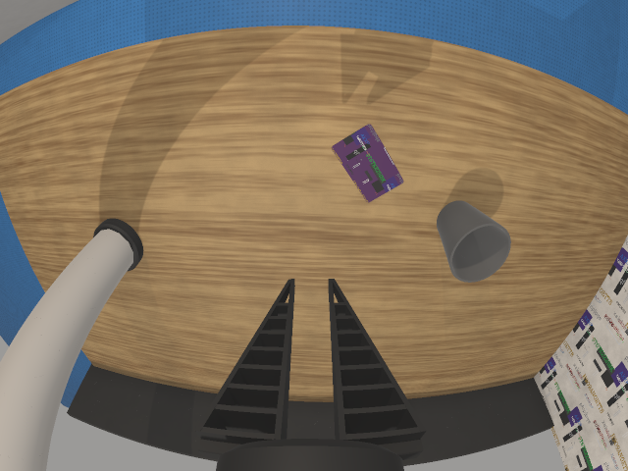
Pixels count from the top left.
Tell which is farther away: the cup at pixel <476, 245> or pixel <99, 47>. Pixel <99, 47> is the farther one.
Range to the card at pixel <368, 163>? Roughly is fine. Depth: 34 cm.
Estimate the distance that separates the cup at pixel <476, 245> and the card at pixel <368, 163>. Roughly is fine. It's about 18 cm.
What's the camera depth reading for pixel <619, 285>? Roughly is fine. Pixel <619, 285> sits about 40 cm away.
